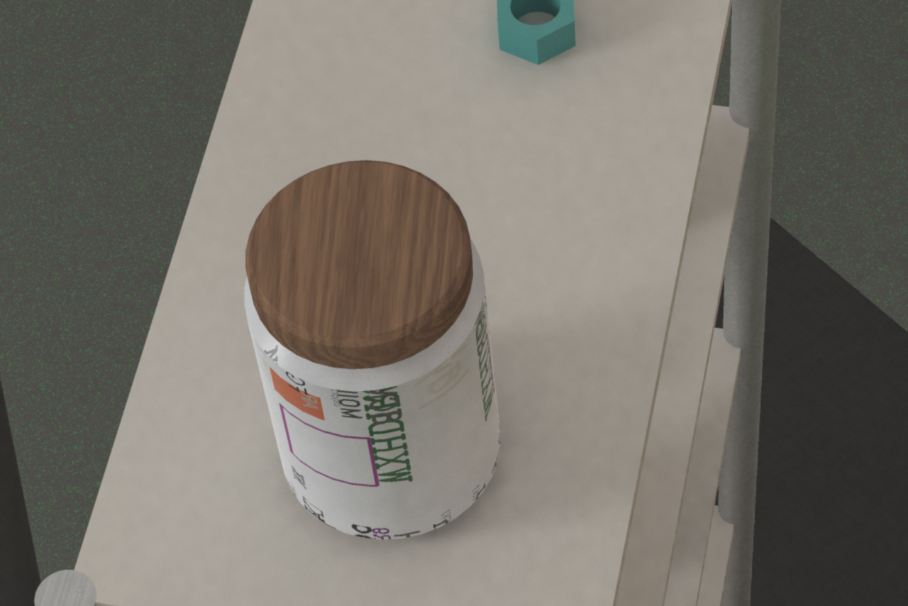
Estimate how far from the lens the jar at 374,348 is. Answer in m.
approximately 0.725 m

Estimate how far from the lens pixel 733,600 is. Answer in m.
approximately 1.445 m

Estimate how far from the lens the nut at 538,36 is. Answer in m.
approximately 0.899 m

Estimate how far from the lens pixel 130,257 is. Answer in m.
approximately 2.715 m

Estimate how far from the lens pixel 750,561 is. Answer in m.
approximately 1.418 m

